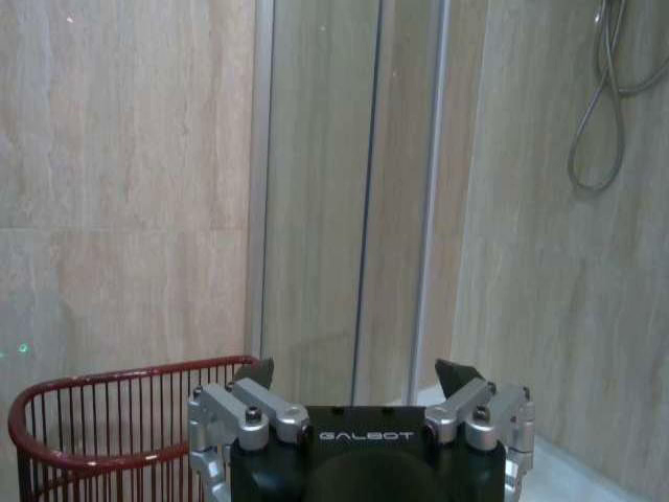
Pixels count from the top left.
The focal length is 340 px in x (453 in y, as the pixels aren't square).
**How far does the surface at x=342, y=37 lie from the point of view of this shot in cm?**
roughly 54.9 centimetres

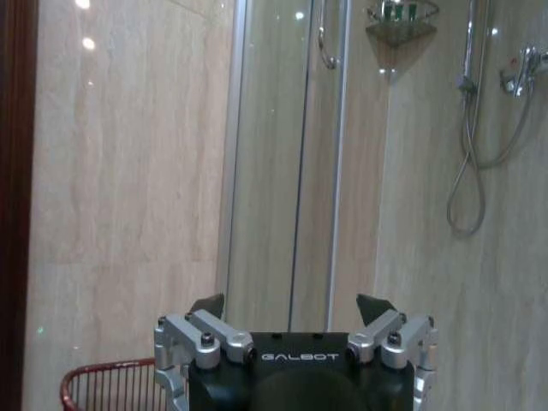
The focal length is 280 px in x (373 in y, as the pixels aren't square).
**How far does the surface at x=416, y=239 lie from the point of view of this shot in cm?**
roughly 129.7 centimetres

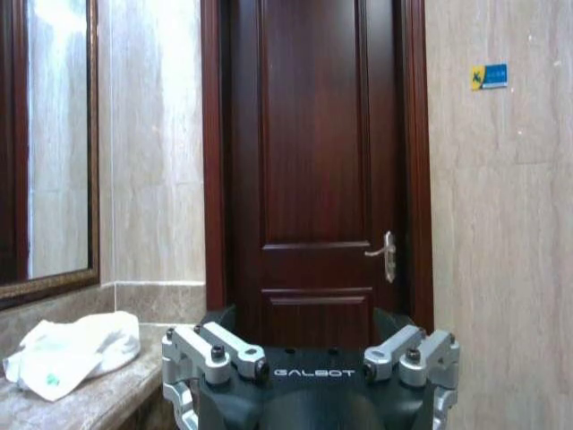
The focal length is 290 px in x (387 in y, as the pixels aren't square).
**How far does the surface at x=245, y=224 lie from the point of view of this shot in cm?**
roughly 121.8 centimetres

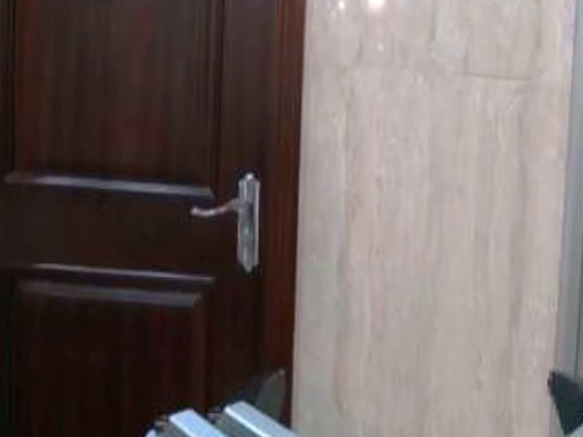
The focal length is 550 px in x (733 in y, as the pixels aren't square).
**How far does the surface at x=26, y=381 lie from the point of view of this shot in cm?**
roughly 130.8 centimetres

